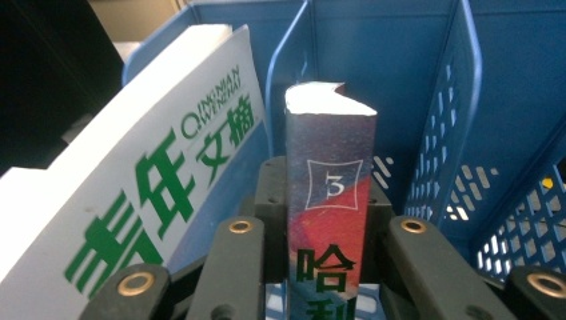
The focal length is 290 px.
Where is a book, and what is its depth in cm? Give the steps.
Pixel: (327, 243)
Endpoints: (289, 200), (367, 200)
Span in pixels = 367 - 289 = 78 px
Physical span ≈ 1.8 cm
Depth = focal length × physical span / span in pixels = 290 × 1.8 / 78 = 6.7 cm
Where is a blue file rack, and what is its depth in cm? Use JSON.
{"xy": [453, 63], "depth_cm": 14.8}
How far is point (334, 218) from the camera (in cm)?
6.6
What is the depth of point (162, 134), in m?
0.15
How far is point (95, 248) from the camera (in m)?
0.12
